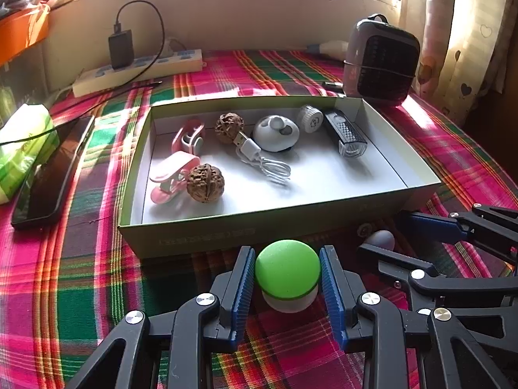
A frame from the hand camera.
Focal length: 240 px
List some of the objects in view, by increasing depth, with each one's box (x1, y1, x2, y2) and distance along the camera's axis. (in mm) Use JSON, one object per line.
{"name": "pink plastic clip", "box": [149, 151, 200, 204], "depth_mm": 154}
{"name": "green shallow box", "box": [118, 96, 440, 259], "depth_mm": 200}
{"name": "pink plastic clip", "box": [171, 119, 205, 156], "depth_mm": 201}
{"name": "white USB cable", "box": [234, 131, 291, 184], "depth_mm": 203}
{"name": "white round plastic device", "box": [252, 115, 300, 152], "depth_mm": 218}
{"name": "white round plastic device", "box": [296, 105, 324, 133], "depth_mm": 236}
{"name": "black portable speaker", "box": [343, 14, 420, 106], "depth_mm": 289}
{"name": "black power adapter", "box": [108, 22, 134, 70], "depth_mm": 292}
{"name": "white power strip", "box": [73, 49, 203, 97], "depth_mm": 292}

